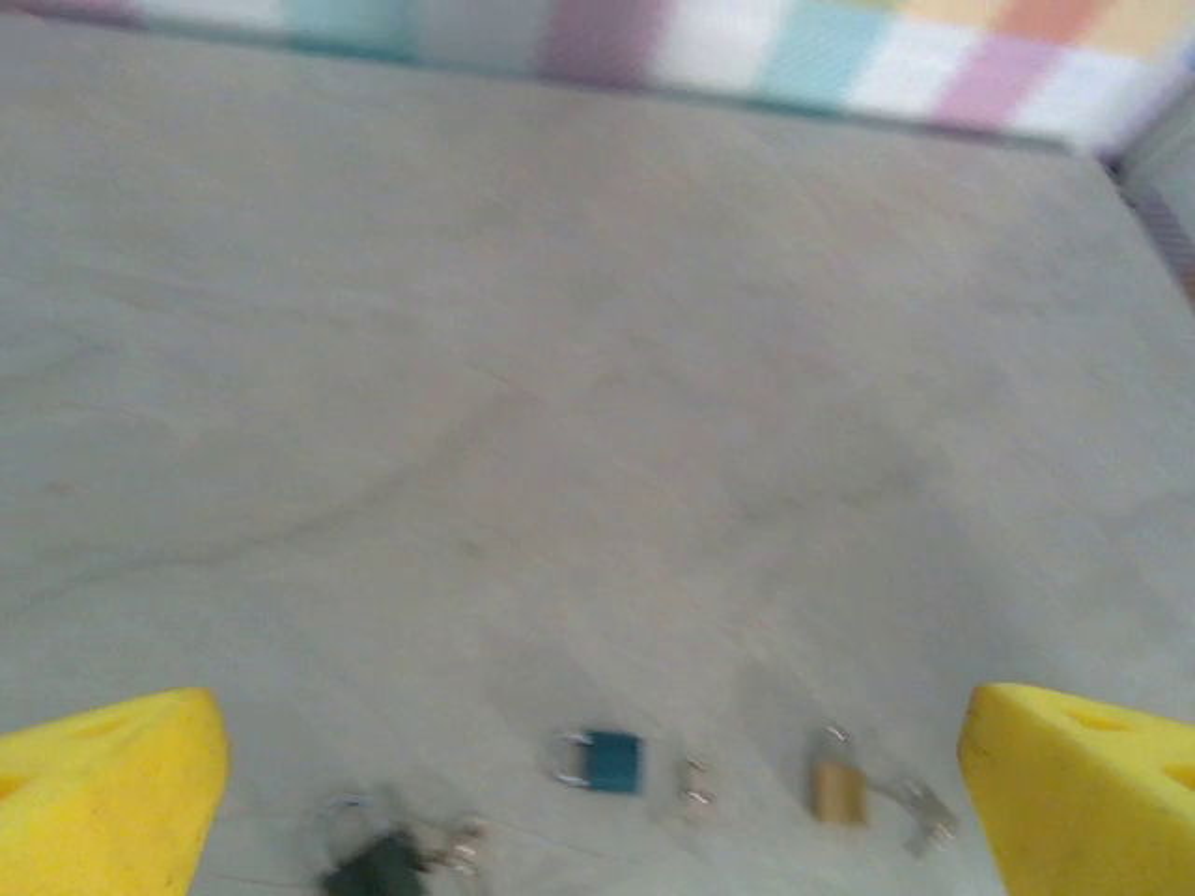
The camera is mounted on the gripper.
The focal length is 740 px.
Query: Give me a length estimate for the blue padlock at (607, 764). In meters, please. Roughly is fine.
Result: 0.04
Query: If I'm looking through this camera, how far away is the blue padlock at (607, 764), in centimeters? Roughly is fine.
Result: 31
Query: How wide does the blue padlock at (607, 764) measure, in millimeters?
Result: 23
